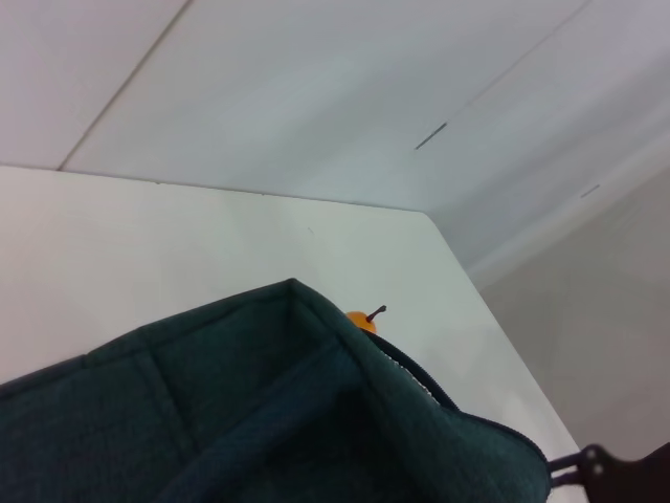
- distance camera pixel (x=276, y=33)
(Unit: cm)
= 42.8
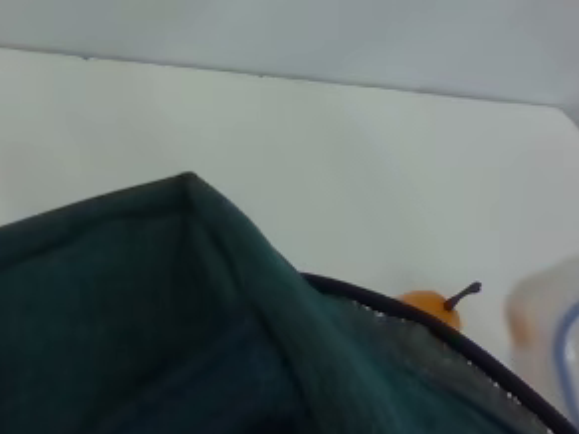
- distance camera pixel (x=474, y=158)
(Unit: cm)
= 80.9
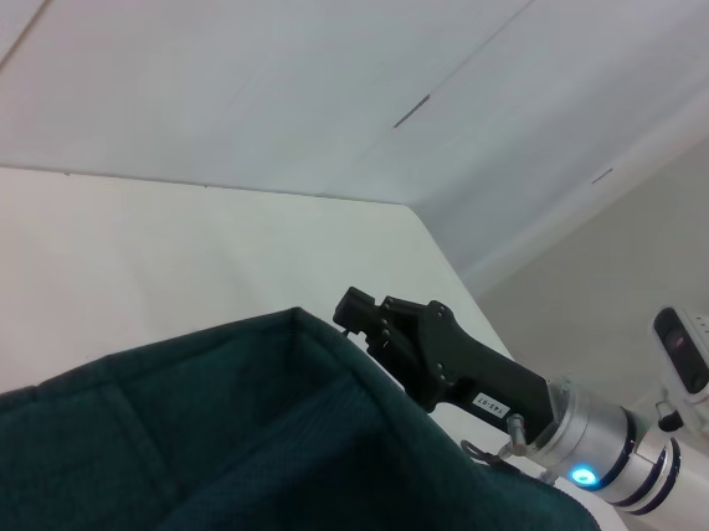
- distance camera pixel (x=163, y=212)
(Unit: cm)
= 54.4
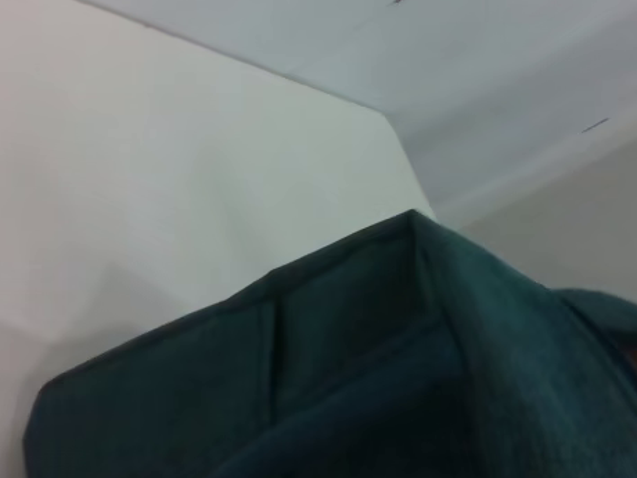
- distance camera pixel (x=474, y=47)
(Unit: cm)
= 74.3
